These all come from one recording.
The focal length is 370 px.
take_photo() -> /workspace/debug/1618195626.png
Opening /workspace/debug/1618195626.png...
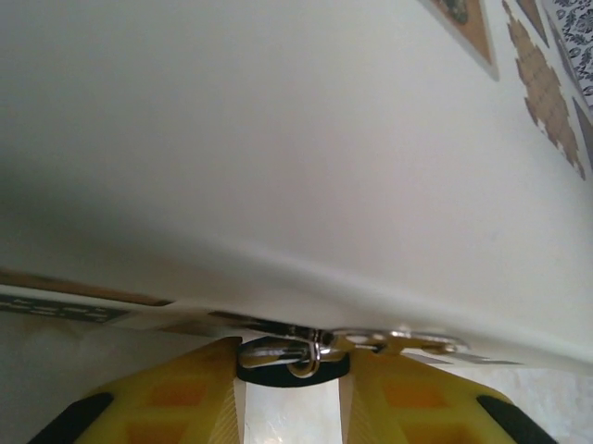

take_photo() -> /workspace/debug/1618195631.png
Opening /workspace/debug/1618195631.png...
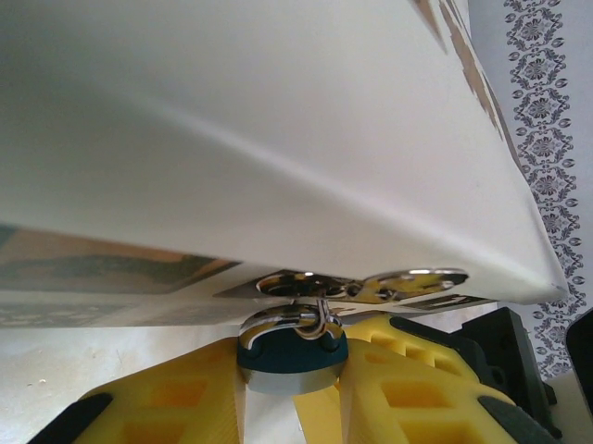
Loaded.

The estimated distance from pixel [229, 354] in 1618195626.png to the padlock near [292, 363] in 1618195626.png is 0.014 metres.
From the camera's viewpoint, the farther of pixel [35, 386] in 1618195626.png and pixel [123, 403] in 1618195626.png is pixel [35, 386] in 1618195626.png.
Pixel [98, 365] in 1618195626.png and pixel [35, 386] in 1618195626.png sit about 0.013 metres from each other.
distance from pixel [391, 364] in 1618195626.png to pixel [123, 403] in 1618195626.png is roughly 0.052 metres
